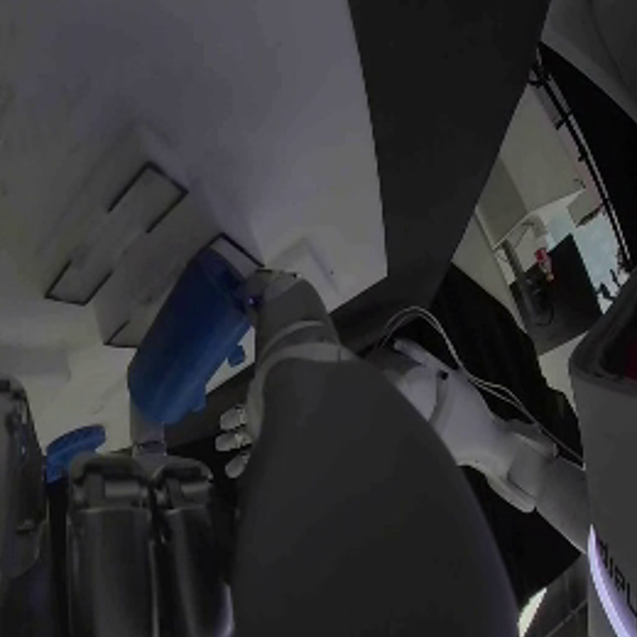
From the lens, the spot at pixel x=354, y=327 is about 49.3 centimeters away.
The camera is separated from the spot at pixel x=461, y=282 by 140.0 centimeters.
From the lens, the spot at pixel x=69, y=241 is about 8.5 centimeters away.
